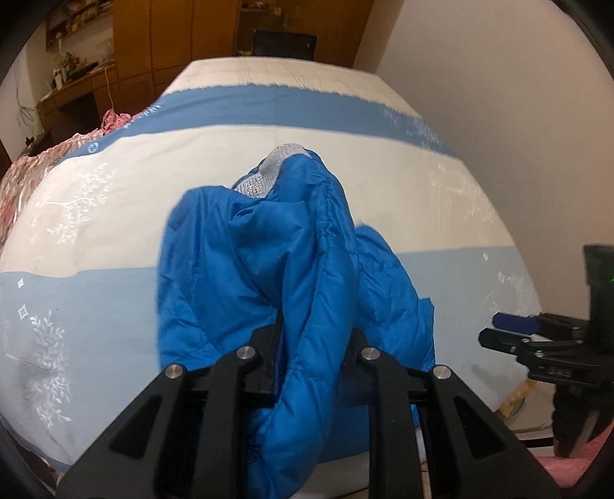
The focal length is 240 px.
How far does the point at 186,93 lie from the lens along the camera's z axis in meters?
0.541

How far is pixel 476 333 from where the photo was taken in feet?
1.033

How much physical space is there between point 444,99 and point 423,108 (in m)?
0.219

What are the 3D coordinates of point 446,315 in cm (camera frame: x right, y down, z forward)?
(22.7, 9.9, 32.5)

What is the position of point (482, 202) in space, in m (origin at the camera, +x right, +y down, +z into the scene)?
(0.516, -0.153, 0.538)

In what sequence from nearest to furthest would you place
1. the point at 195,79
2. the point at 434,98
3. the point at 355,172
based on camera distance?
the point at 355,172 → the point at 195,79 → the point at 434,98

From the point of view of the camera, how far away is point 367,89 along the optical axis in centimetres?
81.6

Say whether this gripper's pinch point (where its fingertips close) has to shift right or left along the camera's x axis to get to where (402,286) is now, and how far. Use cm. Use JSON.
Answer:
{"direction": "right", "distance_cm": 10.9}

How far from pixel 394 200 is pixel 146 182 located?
48.0 cm

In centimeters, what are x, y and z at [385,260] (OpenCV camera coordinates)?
(9.5, 0.8, 27.1)

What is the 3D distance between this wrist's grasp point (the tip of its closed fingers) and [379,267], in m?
0.158

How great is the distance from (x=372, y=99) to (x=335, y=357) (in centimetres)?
94.7

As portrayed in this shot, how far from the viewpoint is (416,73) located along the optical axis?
1228 mm

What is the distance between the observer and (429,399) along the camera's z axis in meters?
0.059

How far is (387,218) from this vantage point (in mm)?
407

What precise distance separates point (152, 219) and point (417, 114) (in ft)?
3.291

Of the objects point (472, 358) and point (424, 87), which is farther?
point (424, 87)

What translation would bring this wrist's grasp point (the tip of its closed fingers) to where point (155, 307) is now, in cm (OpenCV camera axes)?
(-19.4, 3.4, 12.2)

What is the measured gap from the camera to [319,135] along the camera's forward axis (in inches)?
19.96

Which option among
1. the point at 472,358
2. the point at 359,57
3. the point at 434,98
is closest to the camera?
the point at 472,358

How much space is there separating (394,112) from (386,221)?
59.3 cm

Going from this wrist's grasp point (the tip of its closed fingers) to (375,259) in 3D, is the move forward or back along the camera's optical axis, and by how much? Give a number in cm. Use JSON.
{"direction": "forward", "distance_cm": 13.9}

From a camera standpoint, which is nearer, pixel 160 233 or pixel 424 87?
pixel 160 233

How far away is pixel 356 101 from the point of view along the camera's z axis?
0.686m

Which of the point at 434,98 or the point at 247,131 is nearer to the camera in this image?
the point at 247,131

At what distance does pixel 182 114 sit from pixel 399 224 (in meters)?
0.586

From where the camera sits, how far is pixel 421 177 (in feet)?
1.671
